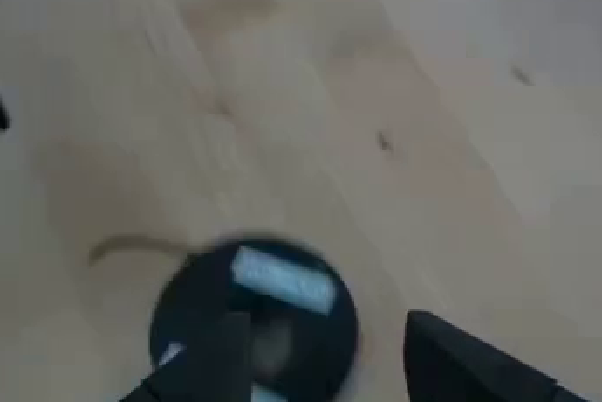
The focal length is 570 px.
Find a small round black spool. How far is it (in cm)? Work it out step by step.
Pixel: (302, 338)
Edges: (173, 277), (349, 366)
Apparent size = sqrt((349 - 173)^2 + (366 - 277)^2) = 197 px
Actual size ≈ 6.4 cm
Depth = focal length * actual size / apparent size = 570 * 6.4 / 197 = 18.5 cm
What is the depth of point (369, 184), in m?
0.236
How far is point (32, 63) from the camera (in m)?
0.255
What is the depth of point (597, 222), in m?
0.231
